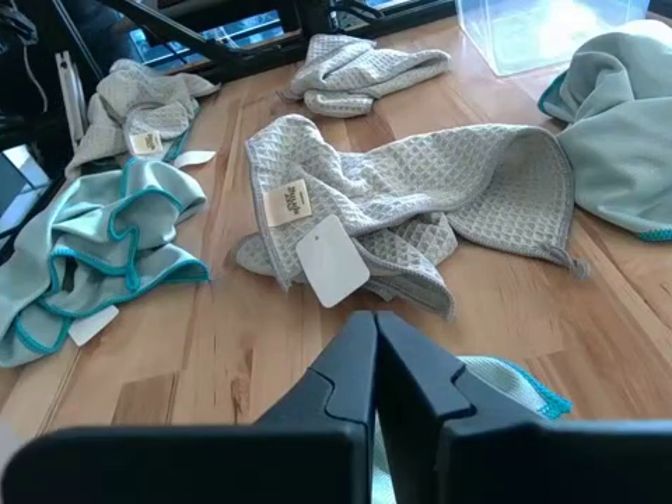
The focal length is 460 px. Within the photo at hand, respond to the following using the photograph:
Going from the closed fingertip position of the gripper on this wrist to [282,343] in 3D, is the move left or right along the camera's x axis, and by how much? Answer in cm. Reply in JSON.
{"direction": "left", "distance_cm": 4.4}

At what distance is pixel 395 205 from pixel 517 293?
92 millimetres

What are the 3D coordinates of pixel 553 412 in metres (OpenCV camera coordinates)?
(0.092, 0.068, 0.190)

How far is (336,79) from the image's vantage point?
0.500m

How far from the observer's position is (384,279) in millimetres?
270

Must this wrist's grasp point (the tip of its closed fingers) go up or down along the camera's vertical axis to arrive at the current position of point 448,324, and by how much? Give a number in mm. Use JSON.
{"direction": "down", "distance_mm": 22}

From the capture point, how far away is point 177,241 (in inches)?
15.66

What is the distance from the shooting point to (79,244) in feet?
1.152

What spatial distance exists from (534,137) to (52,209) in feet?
1.232

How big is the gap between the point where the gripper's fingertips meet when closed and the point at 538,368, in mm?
153

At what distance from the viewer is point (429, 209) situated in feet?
0.974

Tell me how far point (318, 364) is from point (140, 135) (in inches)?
19.90

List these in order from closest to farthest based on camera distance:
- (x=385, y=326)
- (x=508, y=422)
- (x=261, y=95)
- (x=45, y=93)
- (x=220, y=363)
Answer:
(x=508, y=422) < (x=385, y=326) < (x=220, y=363) < (x=261, y=95) < (x=45, y=93)

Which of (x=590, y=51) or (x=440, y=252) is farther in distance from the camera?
(x=590, y=51)

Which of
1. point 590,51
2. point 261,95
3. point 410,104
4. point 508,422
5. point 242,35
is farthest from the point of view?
point 242,35

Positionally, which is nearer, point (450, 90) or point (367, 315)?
point (367, 315)

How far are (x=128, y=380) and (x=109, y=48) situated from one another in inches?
24.06

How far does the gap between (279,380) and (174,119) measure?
41.4cm

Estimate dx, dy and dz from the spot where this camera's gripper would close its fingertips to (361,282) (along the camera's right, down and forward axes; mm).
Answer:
(4, -2, 151)

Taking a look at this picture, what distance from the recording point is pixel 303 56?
696 millimetres

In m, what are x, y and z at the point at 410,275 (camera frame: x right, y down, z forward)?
(0.042, 0.013, 0.255)

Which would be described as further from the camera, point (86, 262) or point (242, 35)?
point (242, 35)

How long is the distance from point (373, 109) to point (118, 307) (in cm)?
32.5

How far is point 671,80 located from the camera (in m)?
0.275

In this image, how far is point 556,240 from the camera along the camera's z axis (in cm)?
28.2

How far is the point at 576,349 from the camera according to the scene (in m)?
0.228

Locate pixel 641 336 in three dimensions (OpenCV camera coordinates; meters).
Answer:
(0.153, 0.042, 0.224)
